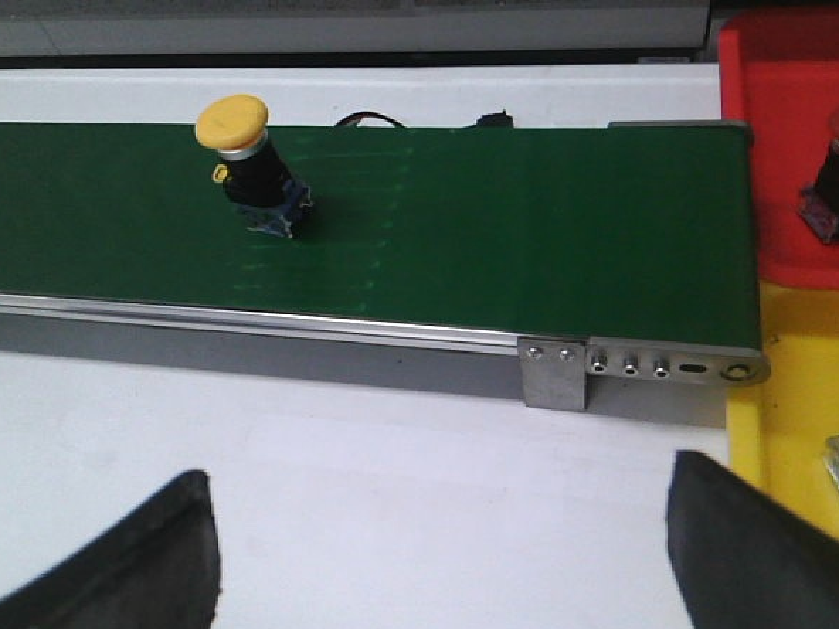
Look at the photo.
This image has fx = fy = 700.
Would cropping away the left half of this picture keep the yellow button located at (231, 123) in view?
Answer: No
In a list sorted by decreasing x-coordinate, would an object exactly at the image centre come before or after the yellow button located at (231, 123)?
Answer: Before
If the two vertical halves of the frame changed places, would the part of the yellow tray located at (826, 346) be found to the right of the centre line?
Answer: No
